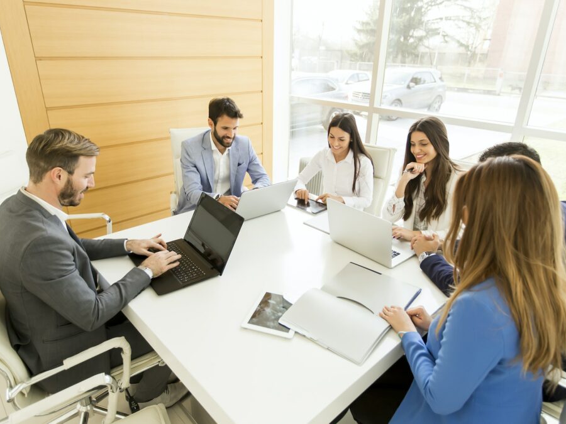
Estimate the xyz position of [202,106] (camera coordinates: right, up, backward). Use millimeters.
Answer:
(-763, 996, -3484)

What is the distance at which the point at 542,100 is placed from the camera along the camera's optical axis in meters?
2.74

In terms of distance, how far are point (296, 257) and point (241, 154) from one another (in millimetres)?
1308

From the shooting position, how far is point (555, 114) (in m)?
2.70

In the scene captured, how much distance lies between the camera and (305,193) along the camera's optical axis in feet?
7.87

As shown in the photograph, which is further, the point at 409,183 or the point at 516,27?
the point at 516,27

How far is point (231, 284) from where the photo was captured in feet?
4.90

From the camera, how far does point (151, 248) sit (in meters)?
1.71

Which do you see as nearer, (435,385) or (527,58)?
(435,385)

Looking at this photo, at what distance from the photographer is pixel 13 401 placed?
48.8 inches

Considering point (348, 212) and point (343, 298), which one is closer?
point (343, 298)

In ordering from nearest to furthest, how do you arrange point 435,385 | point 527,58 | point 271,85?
1. point 435,385
2. point 527,58
3. point 271,85

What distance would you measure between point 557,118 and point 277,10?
281 cm

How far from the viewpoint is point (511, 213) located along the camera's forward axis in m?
0.94

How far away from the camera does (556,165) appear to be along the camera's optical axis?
2791mm

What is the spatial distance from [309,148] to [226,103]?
2361mm

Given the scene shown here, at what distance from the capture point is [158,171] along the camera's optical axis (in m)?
3.37

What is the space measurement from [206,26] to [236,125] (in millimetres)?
1358

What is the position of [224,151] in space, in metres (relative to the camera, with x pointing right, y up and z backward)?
(-0.44, 0.45, -2.76)

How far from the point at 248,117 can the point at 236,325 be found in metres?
2.97

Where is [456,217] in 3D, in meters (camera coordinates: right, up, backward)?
(0.50, -0.02, -1.07)

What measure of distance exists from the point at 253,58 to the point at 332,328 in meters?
3.23

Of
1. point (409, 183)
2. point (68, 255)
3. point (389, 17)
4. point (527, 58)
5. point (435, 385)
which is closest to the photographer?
point (435, 385)
